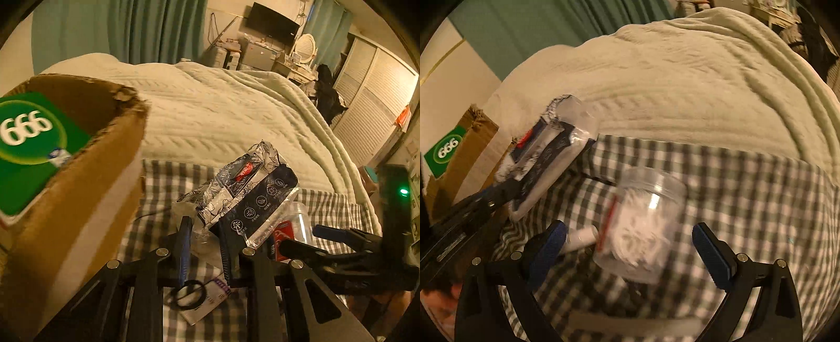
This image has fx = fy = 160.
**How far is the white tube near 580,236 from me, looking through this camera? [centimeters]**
About 15.8 centimetres.

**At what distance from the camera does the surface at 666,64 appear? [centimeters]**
About 23.5 centimetres.

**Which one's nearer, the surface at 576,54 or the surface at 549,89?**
The surface at 549,89.

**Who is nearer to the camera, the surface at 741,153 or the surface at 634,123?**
The surface at 741,153.

